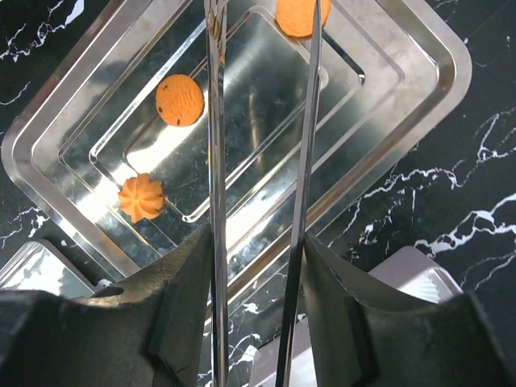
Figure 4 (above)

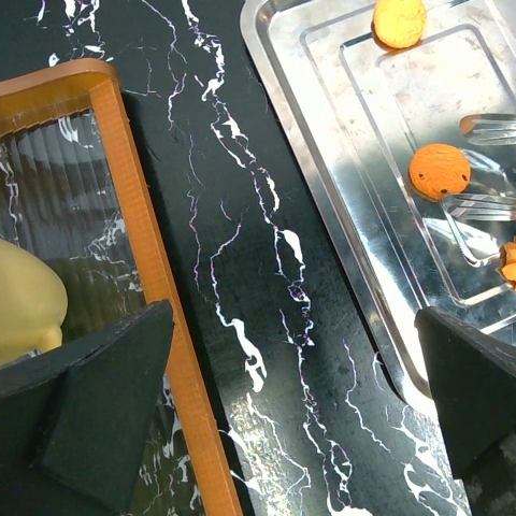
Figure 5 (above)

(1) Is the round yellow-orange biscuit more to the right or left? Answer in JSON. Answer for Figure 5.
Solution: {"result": "right"}
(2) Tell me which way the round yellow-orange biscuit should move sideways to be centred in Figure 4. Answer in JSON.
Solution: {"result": "right"}
